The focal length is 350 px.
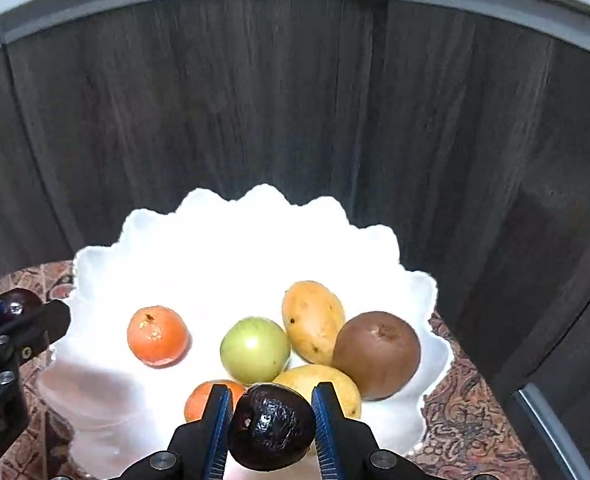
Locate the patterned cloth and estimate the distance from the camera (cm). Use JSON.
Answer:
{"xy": [466, 411], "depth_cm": 22.7}

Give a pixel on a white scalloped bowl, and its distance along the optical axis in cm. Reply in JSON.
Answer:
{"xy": [242, 233], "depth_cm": 32.6}

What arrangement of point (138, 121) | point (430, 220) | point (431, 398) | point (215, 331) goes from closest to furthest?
1. point (431, 398)
2. point (215, 331)
3. point (138, 121)
4. point (430, 220)

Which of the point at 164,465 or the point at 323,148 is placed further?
the point at 323,148

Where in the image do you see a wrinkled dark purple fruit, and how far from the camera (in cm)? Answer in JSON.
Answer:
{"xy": [271, 427], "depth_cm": 9.1}

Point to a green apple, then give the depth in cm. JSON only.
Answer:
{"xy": [255, 349], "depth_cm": 21.6}

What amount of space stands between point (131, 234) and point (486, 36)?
14.82 inches

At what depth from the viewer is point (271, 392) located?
101mm

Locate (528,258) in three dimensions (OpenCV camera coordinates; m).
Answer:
(0.222, 0.007, 0.283)

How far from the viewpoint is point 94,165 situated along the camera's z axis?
377 mm

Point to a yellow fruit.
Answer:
(344, 390)

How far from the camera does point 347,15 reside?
39.5 cm

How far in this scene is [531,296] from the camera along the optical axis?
0.28m

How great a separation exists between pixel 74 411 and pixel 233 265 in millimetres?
187

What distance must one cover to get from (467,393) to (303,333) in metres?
0.14

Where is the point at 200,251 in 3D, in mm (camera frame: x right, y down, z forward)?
(-86, 9, 315)

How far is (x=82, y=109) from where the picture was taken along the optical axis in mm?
333

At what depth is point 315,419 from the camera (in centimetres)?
9.9

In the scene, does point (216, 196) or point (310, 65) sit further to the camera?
point (310, 65)

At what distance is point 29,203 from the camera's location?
0.36 m

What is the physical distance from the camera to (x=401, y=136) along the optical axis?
1.401 feet

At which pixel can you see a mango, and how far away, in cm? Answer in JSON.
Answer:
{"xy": [314, 318], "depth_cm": 24.9}

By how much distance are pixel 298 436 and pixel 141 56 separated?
1.304 feet
